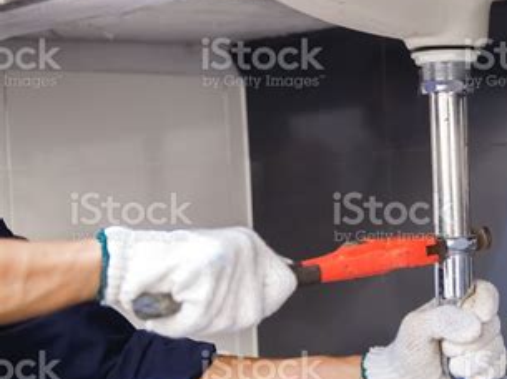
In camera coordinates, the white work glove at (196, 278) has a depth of 1.31 m.
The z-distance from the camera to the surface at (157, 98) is 2.16 m.
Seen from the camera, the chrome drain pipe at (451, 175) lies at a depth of 1.63 m.
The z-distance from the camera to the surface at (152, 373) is 1.69 m.
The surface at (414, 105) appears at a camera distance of 2.09 m.
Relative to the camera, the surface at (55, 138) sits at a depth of 2.09 m.
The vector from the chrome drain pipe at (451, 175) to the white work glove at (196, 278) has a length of 0.38 m.
